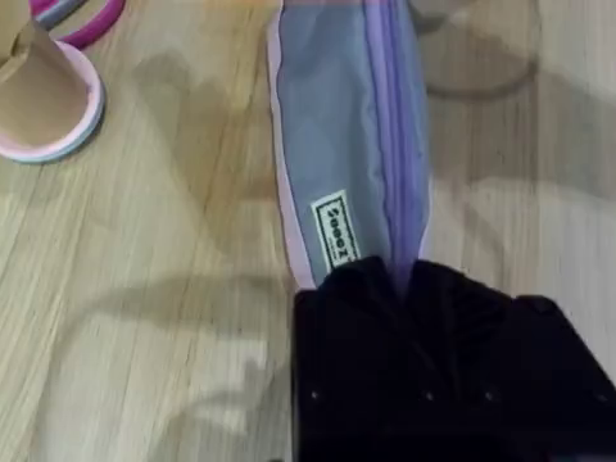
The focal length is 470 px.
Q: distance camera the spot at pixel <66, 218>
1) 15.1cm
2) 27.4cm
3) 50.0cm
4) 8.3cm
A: 2) 27.4cm
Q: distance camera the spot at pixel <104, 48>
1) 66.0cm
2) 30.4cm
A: 2) 30.4cm
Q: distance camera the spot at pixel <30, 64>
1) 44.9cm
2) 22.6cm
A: 2) 22.6cm
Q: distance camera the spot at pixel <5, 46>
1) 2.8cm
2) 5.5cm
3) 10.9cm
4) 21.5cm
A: 4) 21.5cm
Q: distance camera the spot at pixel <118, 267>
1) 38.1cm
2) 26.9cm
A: 2) 26.9cm
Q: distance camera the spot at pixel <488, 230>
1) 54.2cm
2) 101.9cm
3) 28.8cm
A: 3) 28.8cm
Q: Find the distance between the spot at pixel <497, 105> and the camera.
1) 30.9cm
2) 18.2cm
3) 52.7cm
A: 1) 30.9cm
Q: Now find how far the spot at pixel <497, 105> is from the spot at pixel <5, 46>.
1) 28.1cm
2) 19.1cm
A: 1) 28.1cm
